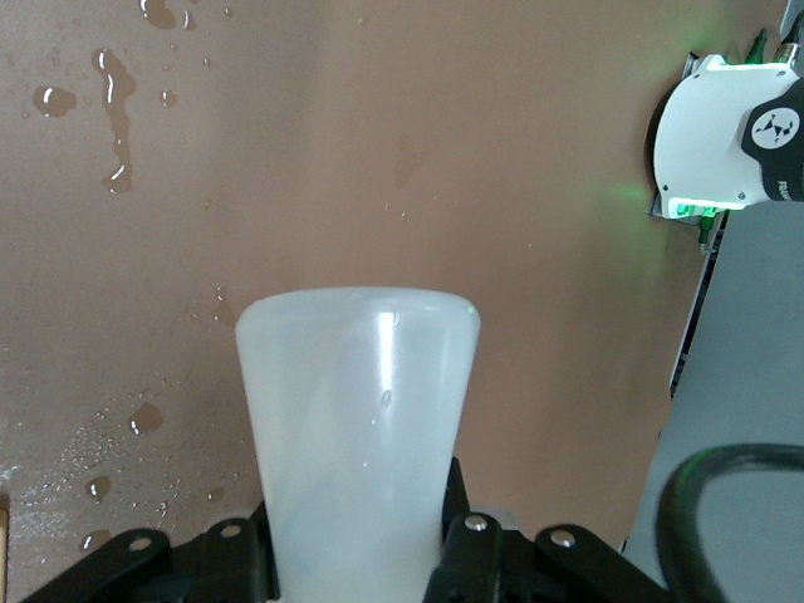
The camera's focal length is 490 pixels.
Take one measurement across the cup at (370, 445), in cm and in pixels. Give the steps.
Physical span ≈ 5.3 cm
Edges: (255, 445), (452, 445)
Span in the image = 452 - 255 = 197 px
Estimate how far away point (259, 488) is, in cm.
38.3
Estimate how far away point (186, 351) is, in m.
0.321
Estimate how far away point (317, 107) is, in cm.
32.7
